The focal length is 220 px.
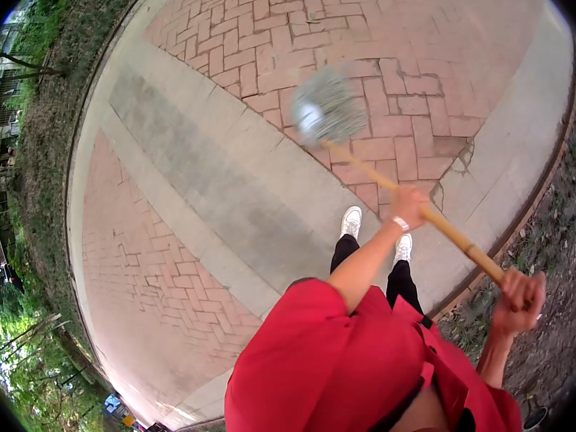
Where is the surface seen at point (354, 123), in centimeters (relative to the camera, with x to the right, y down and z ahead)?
(33.5, -46.3, 101.2)

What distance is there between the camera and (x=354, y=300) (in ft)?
1.24

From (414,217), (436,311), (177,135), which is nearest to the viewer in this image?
(414,217)

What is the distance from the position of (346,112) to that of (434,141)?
20.05 inches

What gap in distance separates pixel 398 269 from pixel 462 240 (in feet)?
2.73

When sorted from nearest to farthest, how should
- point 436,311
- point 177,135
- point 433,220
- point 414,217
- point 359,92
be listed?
1. point 433,220
2. point 414,217
3. point 359,92
4. point 436,311
5. point 177,135

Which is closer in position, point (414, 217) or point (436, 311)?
point (414, 217)

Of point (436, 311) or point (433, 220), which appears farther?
point (436, 311)

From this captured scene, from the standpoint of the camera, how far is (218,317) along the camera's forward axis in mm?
1549

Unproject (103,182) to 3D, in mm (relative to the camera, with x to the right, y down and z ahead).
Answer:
(-1870, -335, 1657)

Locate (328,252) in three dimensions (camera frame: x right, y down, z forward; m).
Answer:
(0.232, 0.208, 1.237)

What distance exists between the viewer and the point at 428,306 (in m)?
1.13

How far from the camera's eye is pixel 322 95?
98.3 centimetres

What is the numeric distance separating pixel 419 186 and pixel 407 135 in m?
0.28

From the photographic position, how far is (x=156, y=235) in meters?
1.54

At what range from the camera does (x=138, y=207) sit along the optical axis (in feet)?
5.03

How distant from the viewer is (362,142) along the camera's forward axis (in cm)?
104.8

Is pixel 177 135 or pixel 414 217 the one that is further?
pixel 177 135

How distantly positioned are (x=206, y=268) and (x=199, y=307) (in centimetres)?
40.7

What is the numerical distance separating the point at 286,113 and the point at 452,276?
141.9cm

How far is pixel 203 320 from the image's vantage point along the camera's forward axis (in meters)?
1.61

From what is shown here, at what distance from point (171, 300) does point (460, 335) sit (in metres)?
2.33

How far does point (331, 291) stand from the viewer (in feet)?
1.06
